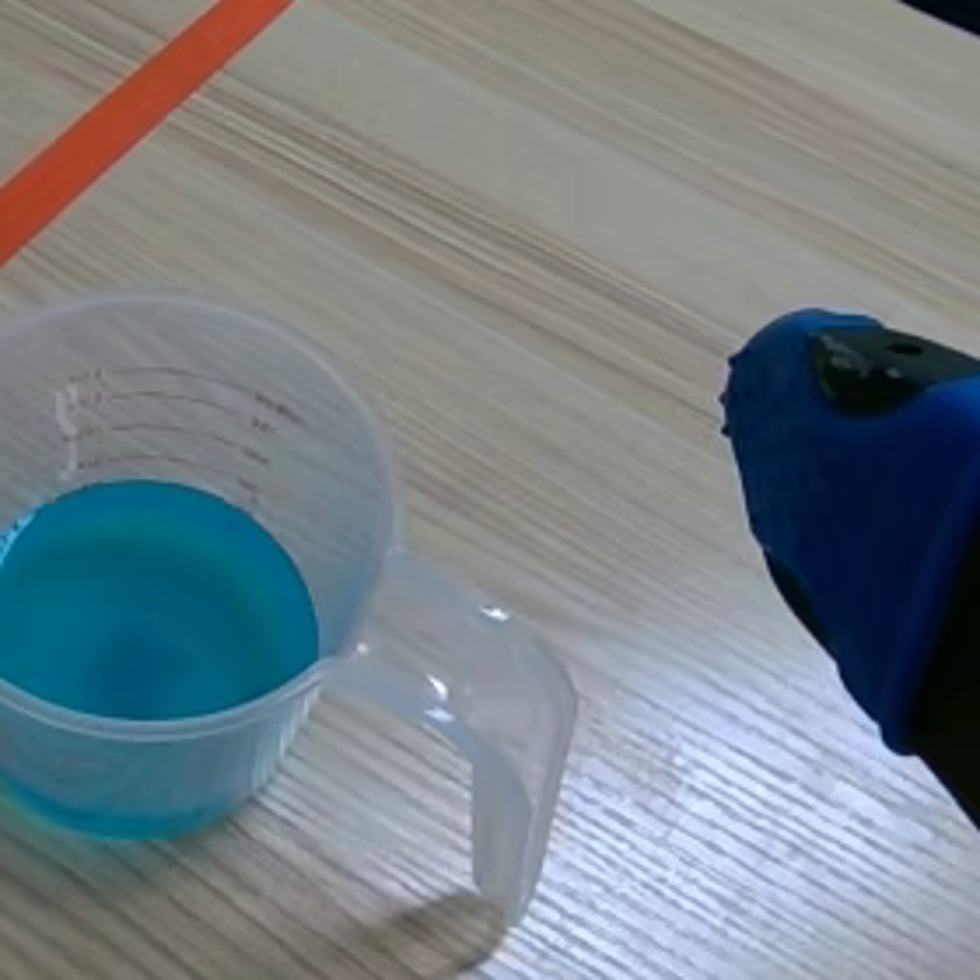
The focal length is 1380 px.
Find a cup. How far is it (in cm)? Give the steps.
Pixel: (183, 390)
Edges: (172, 831), (281, 328)
Apparent size = sqrt((281 - 172)**2 + (831 - 328)**2) = 515 px
Actual size ~ 10.6 cm
Distance = focal length * actual size / apparent size = 1380 * 10.6 / 515 = 28.4 cm
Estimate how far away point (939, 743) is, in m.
0.093
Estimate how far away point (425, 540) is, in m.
0.351
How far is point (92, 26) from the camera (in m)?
0.458
